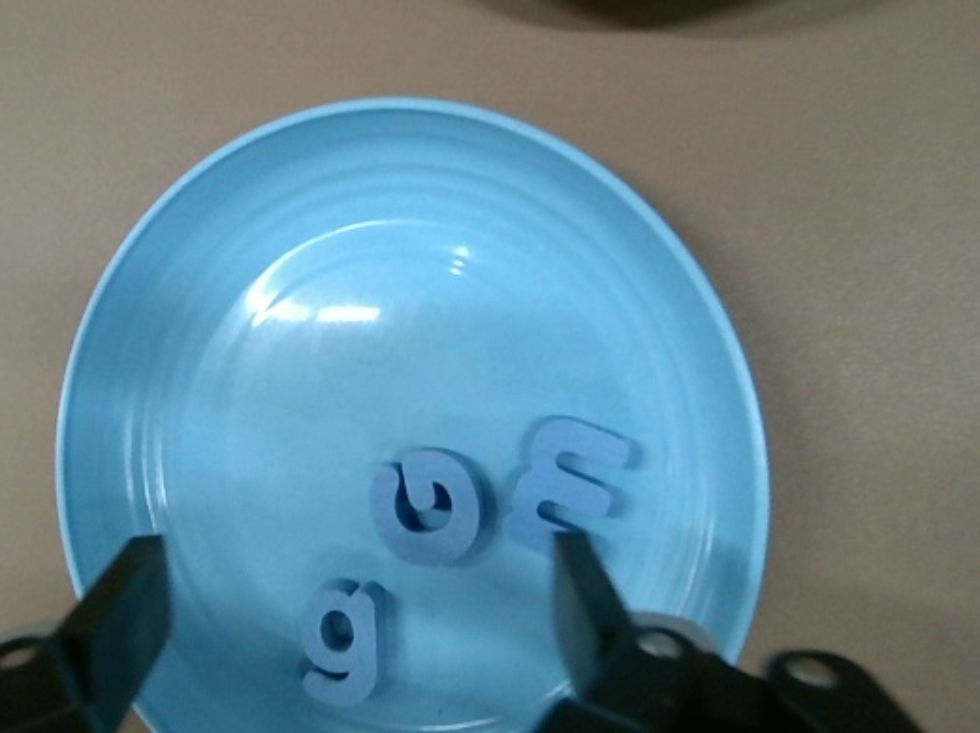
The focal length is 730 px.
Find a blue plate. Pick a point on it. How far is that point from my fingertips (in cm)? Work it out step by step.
Where the fingertips would meet: at (360, 549), depth ≈ 16.4 cm
Blue plate: at (380, 286), depth ≈ 21.9 cm
Ahead = object depth - fingertip depth = 21.9 - 16.4 = 5.5 cm
Right of the fingertips ≈ 0.3 cm
Down from the fingertips ≈ -5.9 cm
Total distance = √(ahead² + right² + down²) = √(5.5² + 0.3² + (-5.9)²) = 8.1 cm
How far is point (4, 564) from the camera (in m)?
0.26
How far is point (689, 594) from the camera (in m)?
0.18
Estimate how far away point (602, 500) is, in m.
0.19
